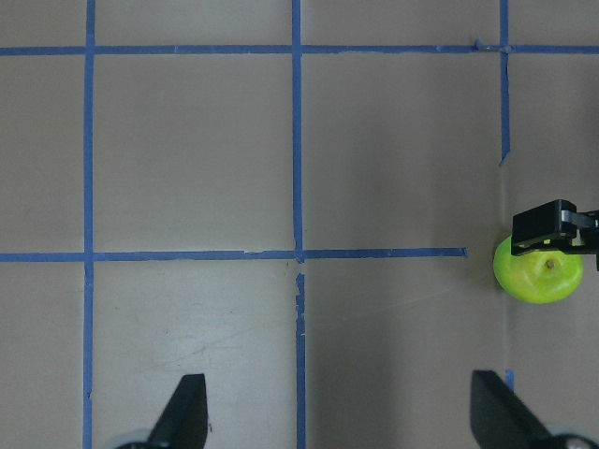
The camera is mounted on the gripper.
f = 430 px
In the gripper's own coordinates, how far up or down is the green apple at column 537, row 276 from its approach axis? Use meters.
Down by 0.024 meters.
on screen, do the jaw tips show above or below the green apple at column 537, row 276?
Below.
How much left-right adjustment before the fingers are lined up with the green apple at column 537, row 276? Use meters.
Right by 0.222 meters.
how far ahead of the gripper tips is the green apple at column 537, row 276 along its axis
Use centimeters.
About 27.7 centimeters.
